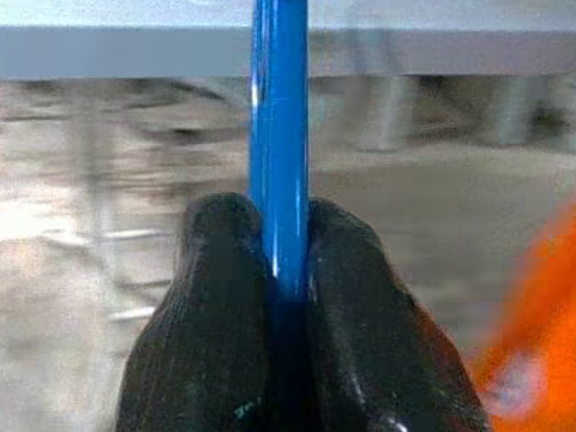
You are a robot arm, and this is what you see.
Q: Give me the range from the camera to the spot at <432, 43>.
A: 478 mm
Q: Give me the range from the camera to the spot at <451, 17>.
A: 507 mm
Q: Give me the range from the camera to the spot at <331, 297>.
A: 69 mm
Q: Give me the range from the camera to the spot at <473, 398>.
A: 64 mm
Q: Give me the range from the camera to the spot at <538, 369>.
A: 463 mm
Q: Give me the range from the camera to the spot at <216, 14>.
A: 431 mm
